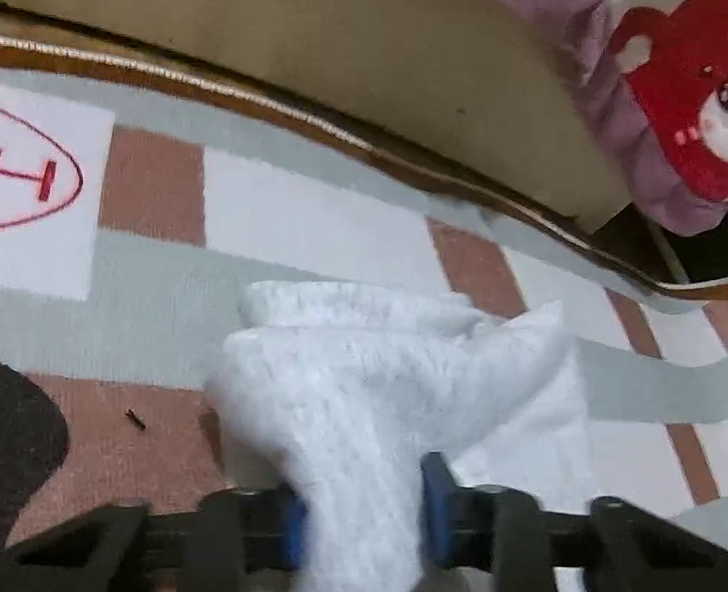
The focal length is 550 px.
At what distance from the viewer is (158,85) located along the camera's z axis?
0.832 ft

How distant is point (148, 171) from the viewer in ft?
0.703

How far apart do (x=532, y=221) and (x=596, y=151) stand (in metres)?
0.080

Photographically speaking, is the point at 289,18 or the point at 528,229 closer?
the point at 289,18

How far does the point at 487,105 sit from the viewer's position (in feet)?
1.160

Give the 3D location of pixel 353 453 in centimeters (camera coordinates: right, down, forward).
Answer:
(-0.3, 3.6, 12.3)

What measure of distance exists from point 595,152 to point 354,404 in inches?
14.10

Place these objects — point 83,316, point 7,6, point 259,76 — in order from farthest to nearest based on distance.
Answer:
point 259,76
point 7,6
point 83,316

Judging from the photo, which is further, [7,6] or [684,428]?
[684,428]

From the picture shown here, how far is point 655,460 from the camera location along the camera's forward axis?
0.314 metres

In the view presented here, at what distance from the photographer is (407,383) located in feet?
0.510

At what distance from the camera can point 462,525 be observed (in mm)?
104

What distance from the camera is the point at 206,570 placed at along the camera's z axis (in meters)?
0.071

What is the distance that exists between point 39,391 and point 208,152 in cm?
14.4

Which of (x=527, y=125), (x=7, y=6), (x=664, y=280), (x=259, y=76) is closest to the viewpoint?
(x=7, y=6)

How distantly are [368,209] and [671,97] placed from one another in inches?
9.84

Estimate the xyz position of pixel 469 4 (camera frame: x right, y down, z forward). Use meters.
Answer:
(0.061, -0.172, 0.287)

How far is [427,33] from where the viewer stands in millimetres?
301

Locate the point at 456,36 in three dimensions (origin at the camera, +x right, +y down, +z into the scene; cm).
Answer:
(5.5, -15.9, 30.5)

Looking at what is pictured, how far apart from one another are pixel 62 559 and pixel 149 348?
0.324 ft

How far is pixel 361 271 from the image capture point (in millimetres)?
253

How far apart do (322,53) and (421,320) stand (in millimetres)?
191

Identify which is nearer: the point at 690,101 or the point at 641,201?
the point at 690,101
